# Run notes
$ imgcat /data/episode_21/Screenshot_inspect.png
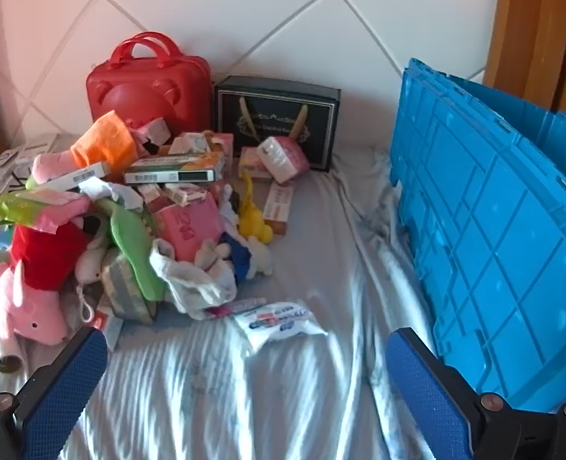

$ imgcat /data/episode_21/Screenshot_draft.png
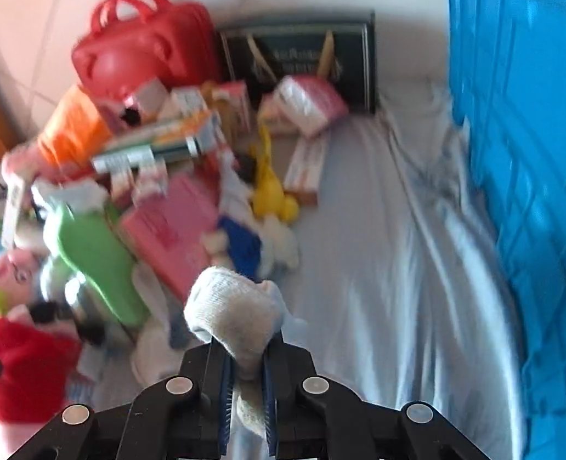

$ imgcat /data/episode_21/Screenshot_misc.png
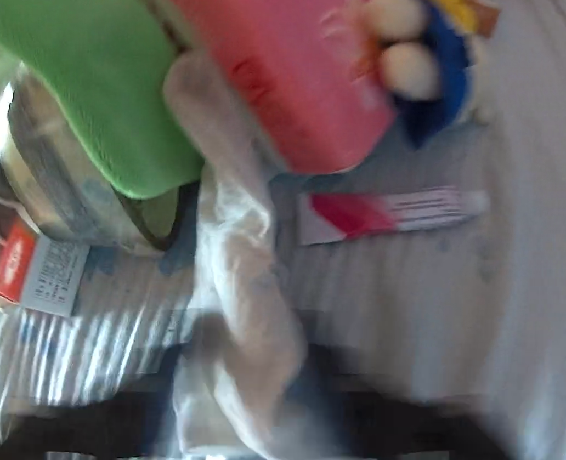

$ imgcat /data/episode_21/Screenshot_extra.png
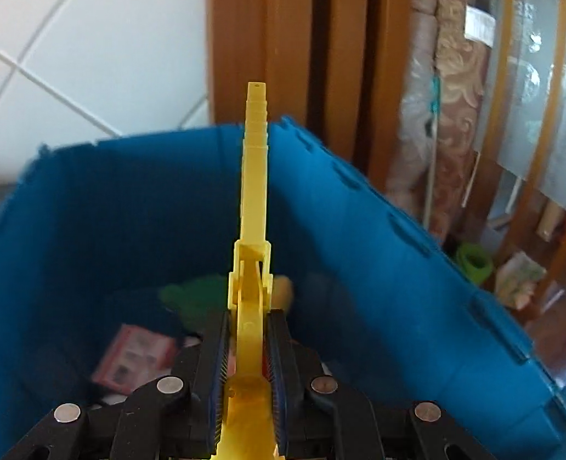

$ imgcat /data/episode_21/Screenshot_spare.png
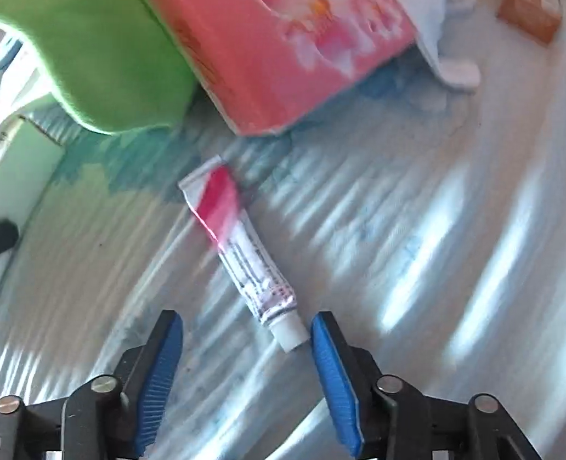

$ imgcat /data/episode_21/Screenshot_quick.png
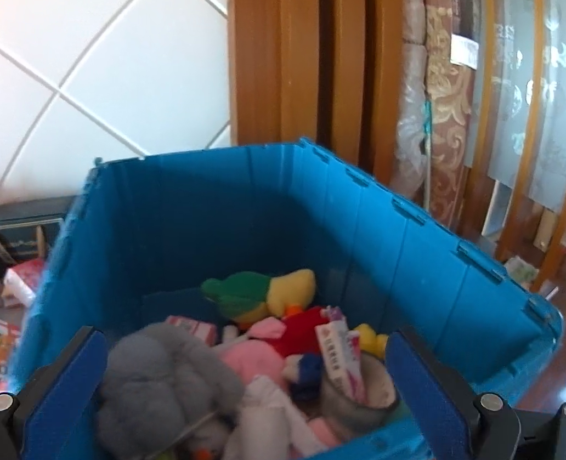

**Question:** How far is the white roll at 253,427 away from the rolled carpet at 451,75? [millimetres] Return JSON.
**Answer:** {"estimate_mm": 1197}

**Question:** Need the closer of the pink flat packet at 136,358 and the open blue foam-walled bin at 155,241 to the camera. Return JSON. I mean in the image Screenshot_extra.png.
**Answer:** {"estimate": "pink flat packet"}

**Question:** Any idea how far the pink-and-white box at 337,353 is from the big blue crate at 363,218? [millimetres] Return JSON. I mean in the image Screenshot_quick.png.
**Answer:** {"estimate_mm": 236}

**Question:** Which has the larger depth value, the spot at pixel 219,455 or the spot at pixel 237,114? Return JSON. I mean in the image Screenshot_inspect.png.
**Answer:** {"estimate": "spot at pixel 237,114"}

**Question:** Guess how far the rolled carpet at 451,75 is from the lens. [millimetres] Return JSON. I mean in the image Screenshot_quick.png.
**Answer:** {"estimate_mm": 1004}

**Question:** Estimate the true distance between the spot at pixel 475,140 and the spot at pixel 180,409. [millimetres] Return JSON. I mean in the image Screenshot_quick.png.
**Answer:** {"estimate_mm": 1465}

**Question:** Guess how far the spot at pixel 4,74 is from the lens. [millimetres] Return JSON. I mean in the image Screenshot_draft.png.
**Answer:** {"estimate_mm": 745}

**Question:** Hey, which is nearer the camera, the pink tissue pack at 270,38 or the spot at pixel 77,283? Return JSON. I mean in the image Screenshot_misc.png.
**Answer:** {"estimate": "pink tissue pack at 270,38"}

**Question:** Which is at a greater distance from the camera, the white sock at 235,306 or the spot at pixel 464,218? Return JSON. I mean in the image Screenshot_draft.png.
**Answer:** {"estimate": "spot at pixel 464,218"}

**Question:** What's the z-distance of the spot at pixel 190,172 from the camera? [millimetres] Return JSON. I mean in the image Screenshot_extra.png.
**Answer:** {"estimate_mm": 566}

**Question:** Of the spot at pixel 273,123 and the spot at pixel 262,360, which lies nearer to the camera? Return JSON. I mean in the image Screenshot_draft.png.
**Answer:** {"estimate": "spot at pixel 262,360"}

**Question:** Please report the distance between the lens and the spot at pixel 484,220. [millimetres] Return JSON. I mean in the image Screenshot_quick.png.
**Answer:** {"estimate_mm": 1496}

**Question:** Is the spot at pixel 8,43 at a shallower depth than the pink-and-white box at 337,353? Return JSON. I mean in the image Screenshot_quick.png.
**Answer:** {"estimate": false}

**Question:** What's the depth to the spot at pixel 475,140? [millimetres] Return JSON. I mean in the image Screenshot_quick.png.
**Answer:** {"estimate_mm": 1265}

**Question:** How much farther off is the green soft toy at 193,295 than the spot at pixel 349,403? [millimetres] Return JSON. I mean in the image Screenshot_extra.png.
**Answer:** {"estimate_mm": 468}

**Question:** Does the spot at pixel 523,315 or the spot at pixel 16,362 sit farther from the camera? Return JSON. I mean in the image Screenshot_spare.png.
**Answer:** {"estimate": "spot at pixel 16,362"}

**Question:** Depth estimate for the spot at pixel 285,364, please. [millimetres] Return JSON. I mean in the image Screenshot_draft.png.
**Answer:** {"estimate_mm": 86}

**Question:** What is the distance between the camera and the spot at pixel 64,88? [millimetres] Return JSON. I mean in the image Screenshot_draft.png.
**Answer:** {"estimate_mm": 806}

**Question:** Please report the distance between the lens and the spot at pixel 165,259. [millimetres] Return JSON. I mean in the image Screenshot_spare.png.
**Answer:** {"estimate_mm": 161}

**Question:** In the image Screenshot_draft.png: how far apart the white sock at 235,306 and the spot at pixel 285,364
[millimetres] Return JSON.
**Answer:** {"estimate_mm": 21}

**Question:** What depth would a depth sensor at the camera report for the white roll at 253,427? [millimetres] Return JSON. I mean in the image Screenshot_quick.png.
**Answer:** {"estimate_mm": 299}

